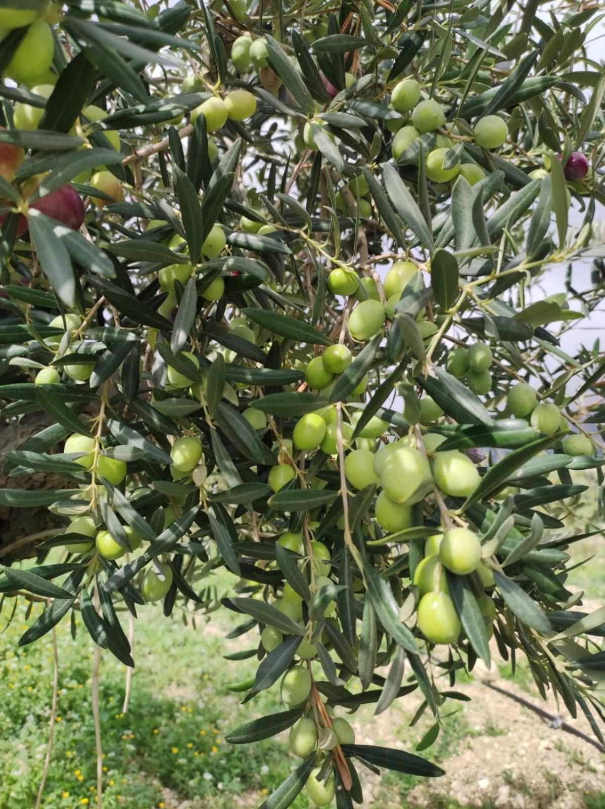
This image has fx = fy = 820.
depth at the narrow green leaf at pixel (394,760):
16.8 inches
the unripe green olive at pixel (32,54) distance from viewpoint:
11.4 inches
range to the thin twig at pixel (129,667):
20.8 inches
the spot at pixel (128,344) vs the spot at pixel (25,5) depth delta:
5.1 inches
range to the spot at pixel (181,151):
15.8 inches
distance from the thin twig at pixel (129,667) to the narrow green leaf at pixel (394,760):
7.5 inches
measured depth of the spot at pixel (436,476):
12.9 inches
